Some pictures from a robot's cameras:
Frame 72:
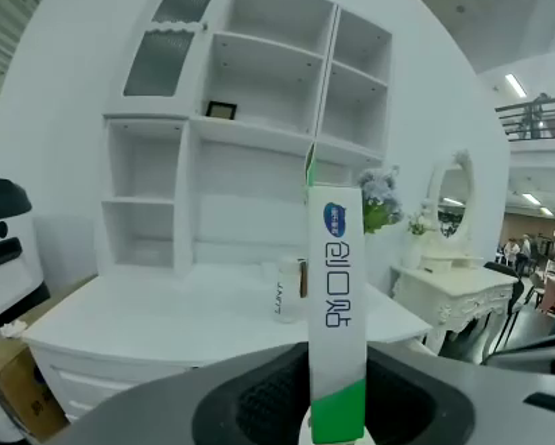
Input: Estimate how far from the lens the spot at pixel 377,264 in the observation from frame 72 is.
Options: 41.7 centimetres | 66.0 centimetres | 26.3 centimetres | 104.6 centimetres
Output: 104.6 centimetres
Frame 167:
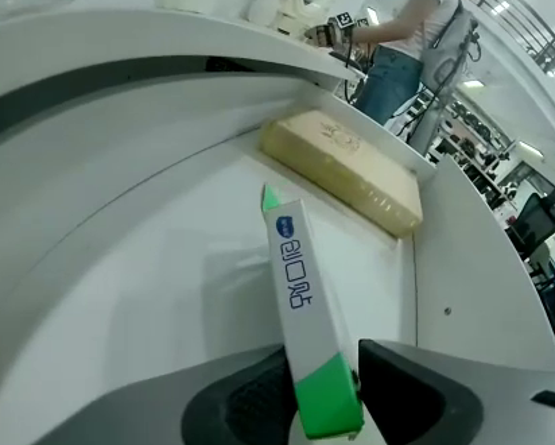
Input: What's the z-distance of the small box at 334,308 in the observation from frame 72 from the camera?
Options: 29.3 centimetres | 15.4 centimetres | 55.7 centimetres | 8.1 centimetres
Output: 8.1 centimetres
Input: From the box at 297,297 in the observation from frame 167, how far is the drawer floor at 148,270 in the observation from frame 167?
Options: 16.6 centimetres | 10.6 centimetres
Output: 10.6 centimetres
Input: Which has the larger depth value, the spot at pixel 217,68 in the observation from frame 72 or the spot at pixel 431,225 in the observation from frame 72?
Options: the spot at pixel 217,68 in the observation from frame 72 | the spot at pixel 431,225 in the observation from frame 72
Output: the spot at pixel 431,225 in the observation from frame 72
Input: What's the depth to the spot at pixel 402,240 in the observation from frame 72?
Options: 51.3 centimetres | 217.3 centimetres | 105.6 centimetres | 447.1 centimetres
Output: 105.6 centimetres
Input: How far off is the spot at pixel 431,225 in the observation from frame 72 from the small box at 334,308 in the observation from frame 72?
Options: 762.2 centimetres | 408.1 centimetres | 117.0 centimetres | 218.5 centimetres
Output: 117.0 centimetres
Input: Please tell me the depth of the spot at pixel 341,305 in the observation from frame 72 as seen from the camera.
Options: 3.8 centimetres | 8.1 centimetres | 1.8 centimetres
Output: 8.1 centimetres
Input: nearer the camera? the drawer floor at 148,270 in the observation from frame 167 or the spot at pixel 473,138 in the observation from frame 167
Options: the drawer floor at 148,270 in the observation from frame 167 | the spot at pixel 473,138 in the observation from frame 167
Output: the drawer floor at 148,270 in the observation from frame 167
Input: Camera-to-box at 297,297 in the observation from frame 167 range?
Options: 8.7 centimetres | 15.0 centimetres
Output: 8.7 centimetres
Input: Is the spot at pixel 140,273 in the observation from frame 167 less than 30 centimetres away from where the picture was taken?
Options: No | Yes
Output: Yes
